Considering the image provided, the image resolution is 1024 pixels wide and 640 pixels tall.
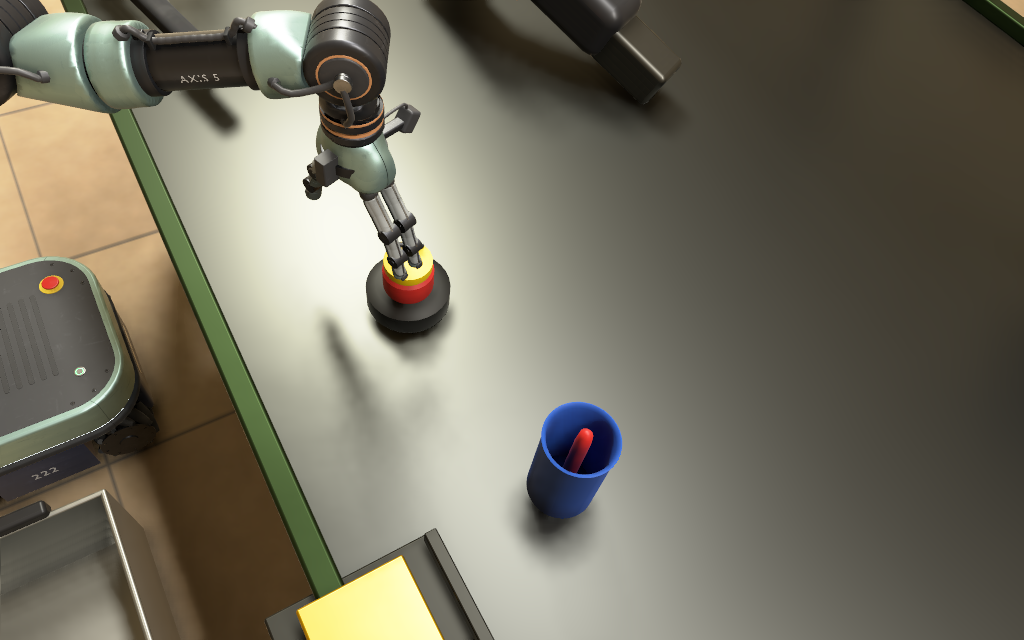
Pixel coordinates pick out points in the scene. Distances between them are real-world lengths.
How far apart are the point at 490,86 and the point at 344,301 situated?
0.462 meters

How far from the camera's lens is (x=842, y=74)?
1.302 metres

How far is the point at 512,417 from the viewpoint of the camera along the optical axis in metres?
0.872

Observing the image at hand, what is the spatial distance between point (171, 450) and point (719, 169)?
4.341ft

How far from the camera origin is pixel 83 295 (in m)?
1.588

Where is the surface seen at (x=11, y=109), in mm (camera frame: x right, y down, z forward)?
(-1464, -616, 2178)

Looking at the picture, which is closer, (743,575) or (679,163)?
(743,575)

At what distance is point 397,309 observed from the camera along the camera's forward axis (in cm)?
89.4

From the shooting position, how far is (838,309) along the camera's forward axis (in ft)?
3.330

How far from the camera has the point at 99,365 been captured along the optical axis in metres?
1.505

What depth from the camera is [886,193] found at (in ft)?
3.775

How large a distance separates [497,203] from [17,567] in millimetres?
1184

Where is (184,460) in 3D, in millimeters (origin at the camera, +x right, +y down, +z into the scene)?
(-736, 316, 1673)

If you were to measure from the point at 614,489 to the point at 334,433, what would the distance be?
12.63 inches

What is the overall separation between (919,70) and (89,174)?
2.052 meters

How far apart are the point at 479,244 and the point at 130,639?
1107 mm

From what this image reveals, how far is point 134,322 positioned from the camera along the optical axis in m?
1.846

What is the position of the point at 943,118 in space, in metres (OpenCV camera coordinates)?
(0.734, -0.343, 1.267)

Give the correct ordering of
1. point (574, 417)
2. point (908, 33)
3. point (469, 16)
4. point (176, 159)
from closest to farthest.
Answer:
point (574, 417) → point (176, 159) → point (469, 16) → point (908, 33)

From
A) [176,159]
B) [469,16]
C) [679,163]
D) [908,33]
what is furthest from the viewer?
[908,33]

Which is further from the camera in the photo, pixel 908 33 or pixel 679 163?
pixel 908 33

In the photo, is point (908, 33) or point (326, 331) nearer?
point (326, 331)

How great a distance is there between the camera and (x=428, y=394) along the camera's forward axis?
875 millimetres
